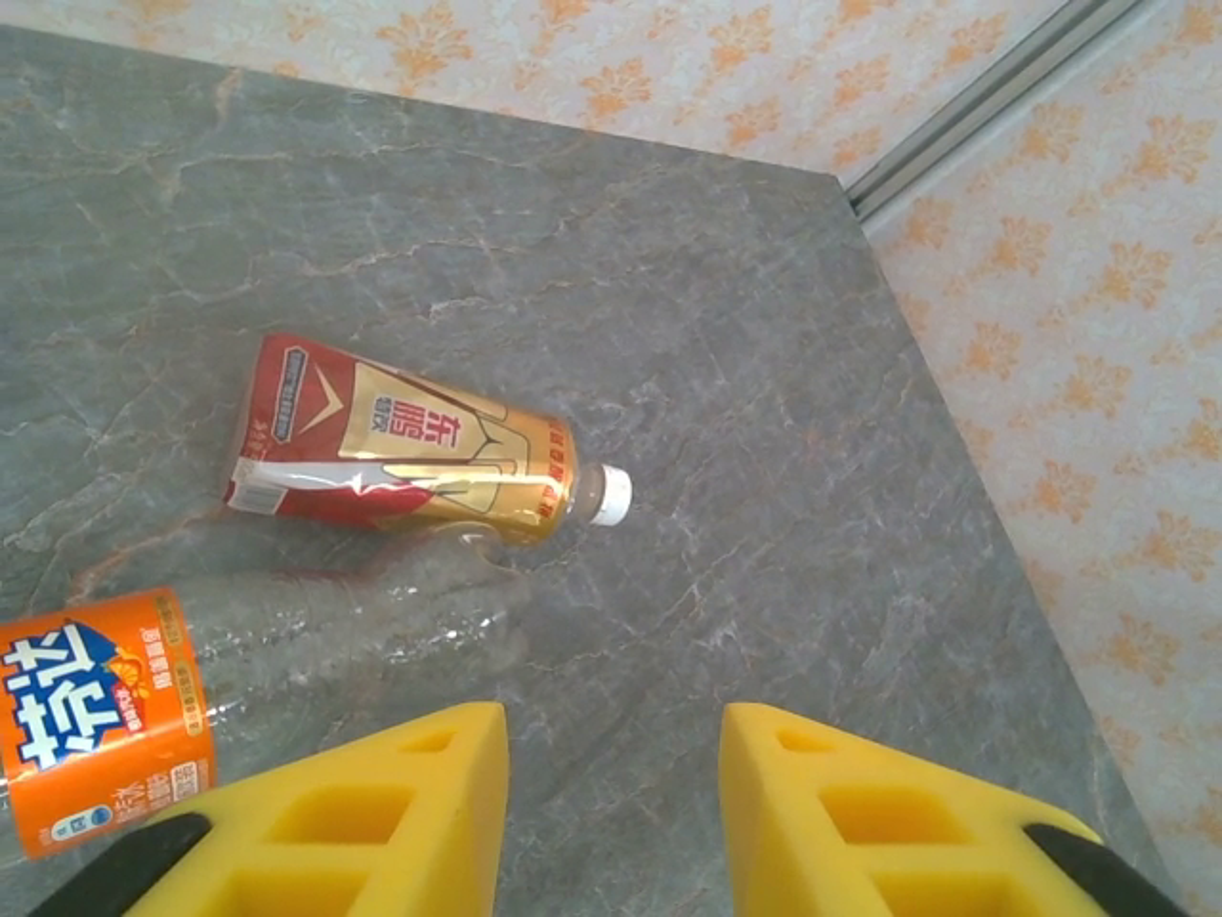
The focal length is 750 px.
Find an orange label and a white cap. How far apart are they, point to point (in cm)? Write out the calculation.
Orange label: at (104, 715), depth ~ 21.1 cm
White cap: at (617, 495), depth ~ 37.3 cm
Gap in the image plane ~ 15.9 cm
Depth gap = 37.3 - 21.1 = 16.2 cm
Straight-line distance = sqrt(gap in the image plane**2 + depth gap**2) = sqrt(15.9**2 + 16.2**2) = 22.7 cm
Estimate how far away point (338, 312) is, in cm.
38.2
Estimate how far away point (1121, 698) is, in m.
0.626
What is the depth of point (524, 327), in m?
0.444
